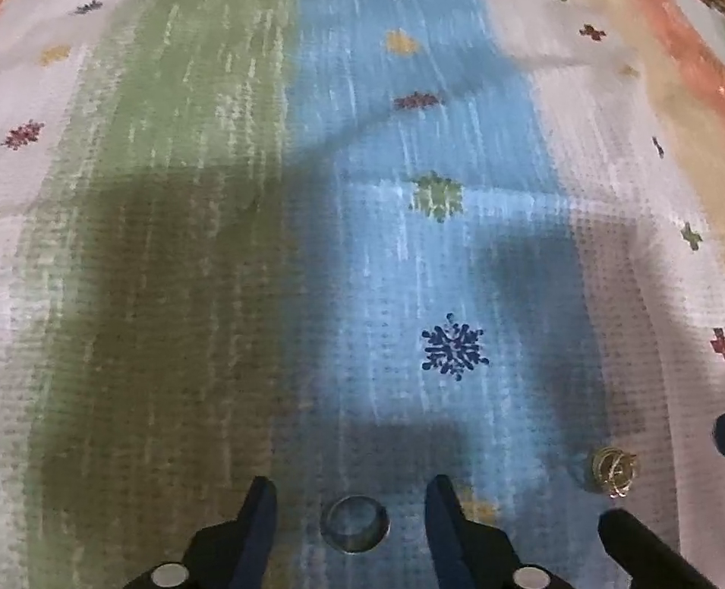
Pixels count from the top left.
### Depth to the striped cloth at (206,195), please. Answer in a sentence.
Its depth is about 16.7 centimeters.

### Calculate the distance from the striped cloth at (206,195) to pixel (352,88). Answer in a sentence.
I get 8.6 centimeters.

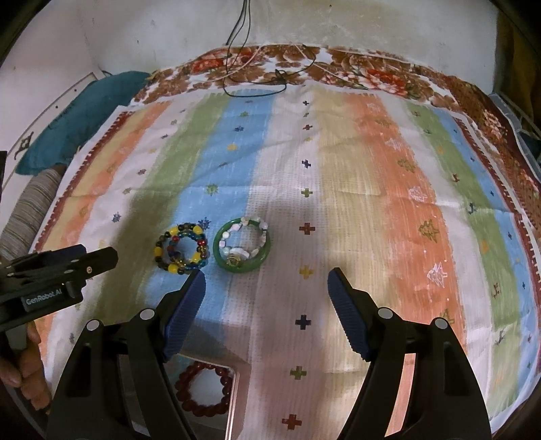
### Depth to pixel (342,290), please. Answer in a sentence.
Its depth is about 9.5 centimeters.

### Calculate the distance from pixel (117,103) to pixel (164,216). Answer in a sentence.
I get 70.2 centimeters.

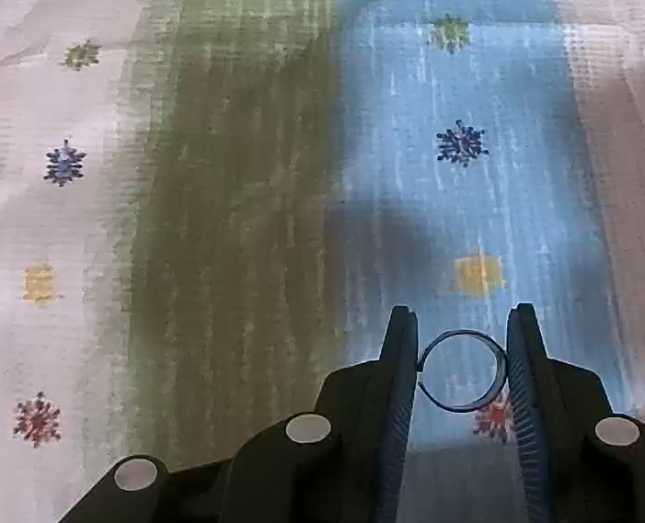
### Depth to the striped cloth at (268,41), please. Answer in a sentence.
Its depth is about 26.1 centimeters.

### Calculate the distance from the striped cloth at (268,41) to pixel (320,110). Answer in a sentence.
I get 4.9 centimeters.

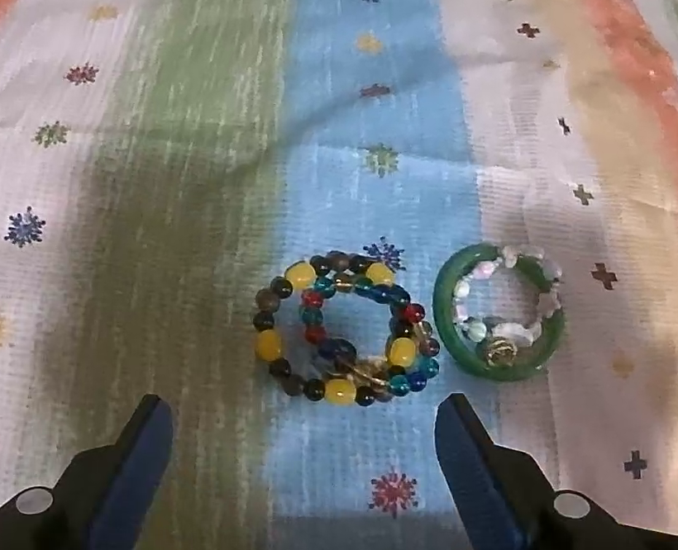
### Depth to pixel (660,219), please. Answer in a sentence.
Its depth is about 31.8 centimeters.

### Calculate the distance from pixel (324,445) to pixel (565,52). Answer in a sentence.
I get 37.3 centimeters.

